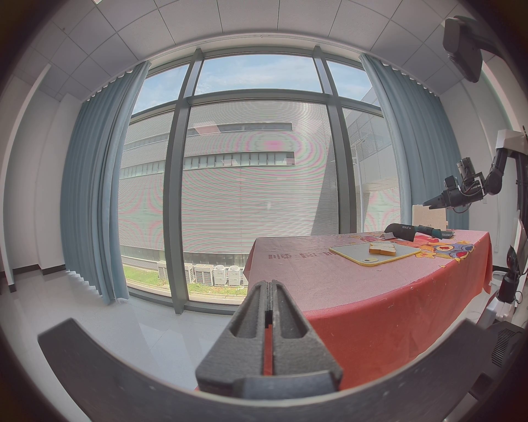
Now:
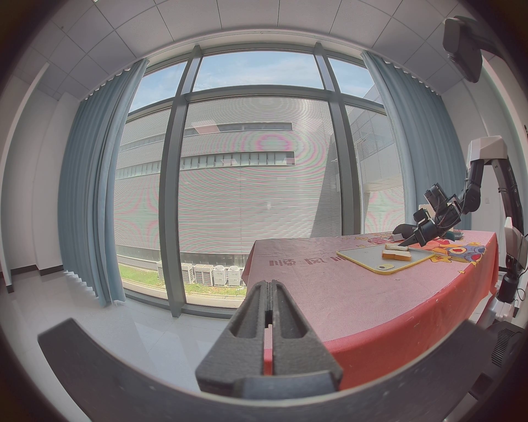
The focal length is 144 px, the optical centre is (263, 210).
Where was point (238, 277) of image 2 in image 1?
[238, 277]
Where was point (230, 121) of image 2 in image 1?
[231, 122]
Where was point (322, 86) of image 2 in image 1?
[320, 90]
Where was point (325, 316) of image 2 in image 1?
[311, 295]
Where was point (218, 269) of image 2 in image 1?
[219, 268]
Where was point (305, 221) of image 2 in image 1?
[303, 221]
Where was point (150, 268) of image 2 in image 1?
[150, 268]
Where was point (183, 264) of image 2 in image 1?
[185, 263]
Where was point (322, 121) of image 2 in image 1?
[321, 121]
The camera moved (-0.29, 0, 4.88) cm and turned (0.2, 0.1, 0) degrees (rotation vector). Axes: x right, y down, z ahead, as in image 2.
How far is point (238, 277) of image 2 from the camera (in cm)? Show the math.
In image 1: (238, 277)
Lens distortion: small
Corrected for the turn = (238, 277) rotated by (-0.2, -0.1, 0) degrees = (238, 278)
Disparity in y = 278 - 277 = 1 px, too small to triangulate
Depth by eye ≈ 112.2 cm
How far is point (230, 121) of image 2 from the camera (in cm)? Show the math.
In image 1: (231, 122)
Lens distortion: too large to triangulate
Depth by eye ≈ 112.1 cm
